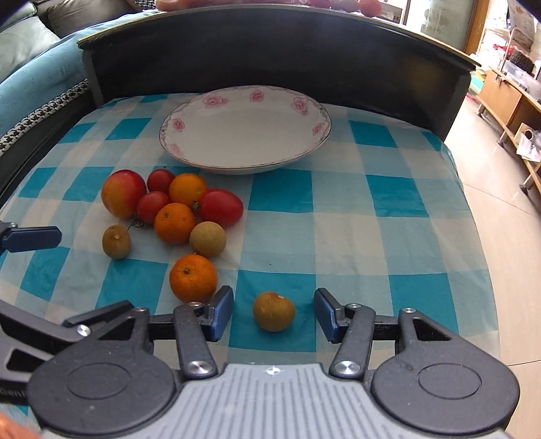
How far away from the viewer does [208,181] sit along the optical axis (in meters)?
0.230

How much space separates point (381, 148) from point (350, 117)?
0.240 feet

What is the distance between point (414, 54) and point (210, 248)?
0.330m

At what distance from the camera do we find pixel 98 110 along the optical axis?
1.093 ft

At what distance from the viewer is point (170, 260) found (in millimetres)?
182

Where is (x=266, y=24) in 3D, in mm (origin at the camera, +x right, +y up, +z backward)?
(-7, 267, -235)

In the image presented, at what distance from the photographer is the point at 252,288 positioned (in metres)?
0.170

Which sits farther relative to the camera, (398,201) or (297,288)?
(398,201)

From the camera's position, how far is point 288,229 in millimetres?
199

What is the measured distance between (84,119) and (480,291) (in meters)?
0.585

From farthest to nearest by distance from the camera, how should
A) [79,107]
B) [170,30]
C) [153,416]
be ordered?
[79,107], [170,30], [153,416]

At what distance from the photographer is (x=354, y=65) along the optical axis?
261 millimetres

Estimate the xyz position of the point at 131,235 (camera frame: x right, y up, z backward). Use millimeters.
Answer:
(-122, 0, -193)

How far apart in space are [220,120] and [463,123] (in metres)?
1.427

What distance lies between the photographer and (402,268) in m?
0.175

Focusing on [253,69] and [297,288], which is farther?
[253,69]

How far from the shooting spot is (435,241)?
18.6cm

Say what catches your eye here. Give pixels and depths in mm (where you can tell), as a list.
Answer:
- white floral plate (189, 111): 269 mm
- orange (193, 278): 149 mm
- sofa (41, 68)
